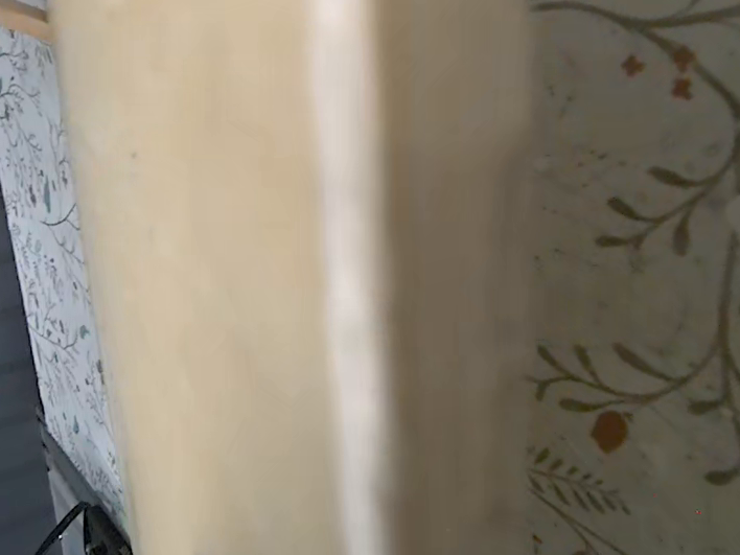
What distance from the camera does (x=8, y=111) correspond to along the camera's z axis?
0.554 metres

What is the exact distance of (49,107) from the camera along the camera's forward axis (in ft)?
1.493

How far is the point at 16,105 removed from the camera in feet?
1.725

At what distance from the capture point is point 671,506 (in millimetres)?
151

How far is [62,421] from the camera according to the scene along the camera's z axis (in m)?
0.645

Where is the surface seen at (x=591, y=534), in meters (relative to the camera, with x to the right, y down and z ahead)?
(0.050, 0.055, 0.170)

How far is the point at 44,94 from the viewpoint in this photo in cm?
46.0

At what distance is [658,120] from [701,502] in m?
0.071

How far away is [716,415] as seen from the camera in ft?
0.455

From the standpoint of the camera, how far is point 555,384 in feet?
0.548

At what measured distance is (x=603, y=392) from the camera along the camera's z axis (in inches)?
6.20

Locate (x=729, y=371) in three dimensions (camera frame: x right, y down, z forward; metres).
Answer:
(0.066, 0.016, 0.135)

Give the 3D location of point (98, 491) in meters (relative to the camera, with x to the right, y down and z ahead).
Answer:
(-0.229, 0.165, 0.584)
